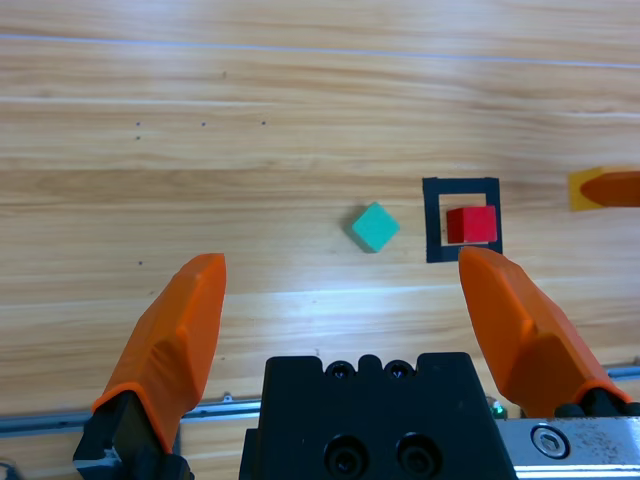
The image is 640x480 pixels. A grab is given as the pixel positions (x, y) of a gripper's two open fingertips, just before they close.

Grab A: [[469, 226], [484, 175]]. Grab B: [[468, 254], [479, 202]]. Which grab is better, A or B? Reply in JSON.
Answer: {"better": "B", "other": "finger_hits_object"}

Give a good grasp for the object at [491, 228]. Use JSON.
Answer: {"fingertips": [[441, 250], [490, 202]]}

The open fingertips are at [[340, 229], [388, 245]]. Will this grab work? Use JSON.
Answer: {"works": true}

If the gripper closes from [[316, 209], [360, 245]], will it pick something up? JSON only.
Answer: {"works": false, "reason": "finger_hits_object"}

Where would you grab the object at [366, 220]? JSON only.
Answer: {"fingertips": [[348, 210], [387, 248]]}

